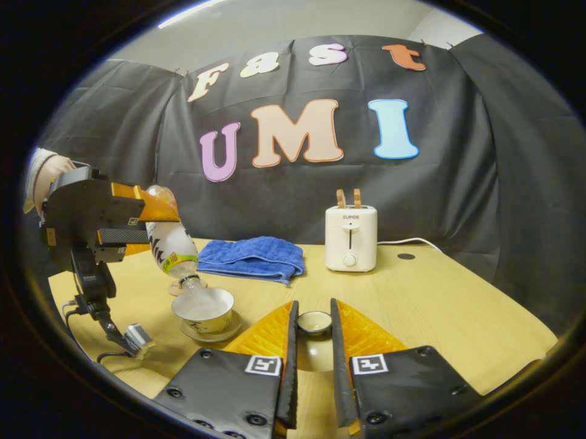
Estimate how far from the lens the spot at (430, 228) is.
It's about 58.1 cm away.

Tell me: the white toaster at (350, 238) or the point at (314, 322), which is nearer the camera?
The point at (314, 322), by the look of it.

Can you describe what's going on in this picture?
A fisheye view shows a gripper with orange fingers in front and another gripper at the left tilting a bottle over a bowl, with a folded blue towel and a white toaster behind them and colorful letters on a black curtain.

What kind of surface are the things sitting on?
They are on a light wood-colored table.

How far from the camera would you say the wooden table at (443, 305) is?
Depth: 24.7 cm.

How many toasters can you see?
Just one

